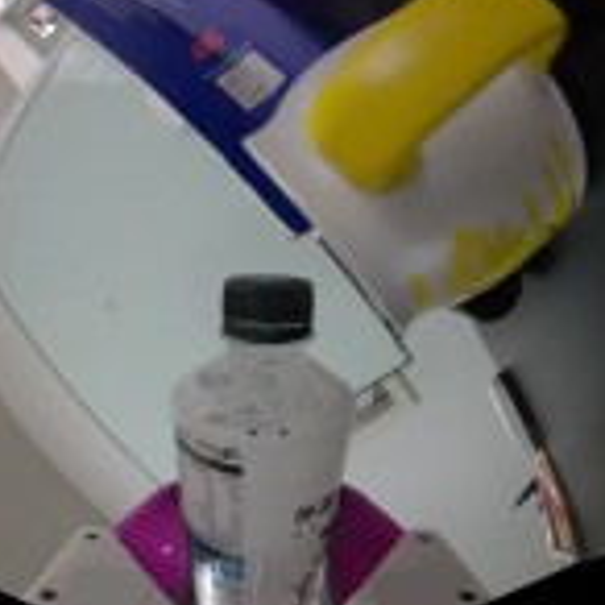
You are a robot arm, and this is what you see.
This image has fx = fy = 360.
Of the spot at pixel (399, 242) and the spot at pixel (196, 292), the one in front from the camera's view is the spot at pixel (399, 242).
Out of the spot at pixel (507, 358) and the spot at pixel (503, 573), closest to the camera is the spot at pixel (507, 358).
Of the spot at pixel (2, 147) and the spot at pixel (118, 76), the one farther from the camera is the spot at pixel (2, 147).
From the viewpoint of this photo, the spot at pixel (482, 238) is 80 millimeters away.
